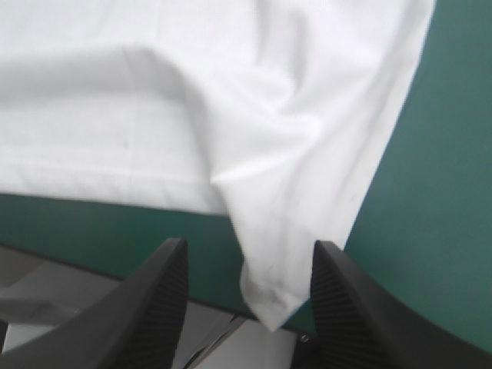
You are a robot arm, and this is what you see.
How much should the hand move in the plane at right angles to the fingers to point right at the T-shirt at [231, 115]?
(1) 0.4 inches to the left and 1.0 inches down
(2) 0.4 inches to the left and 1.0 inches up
(2)

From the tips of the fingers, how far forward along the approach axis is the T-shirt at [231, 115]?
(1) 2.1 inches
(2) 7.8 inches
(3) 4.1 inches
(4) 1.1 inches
(3)

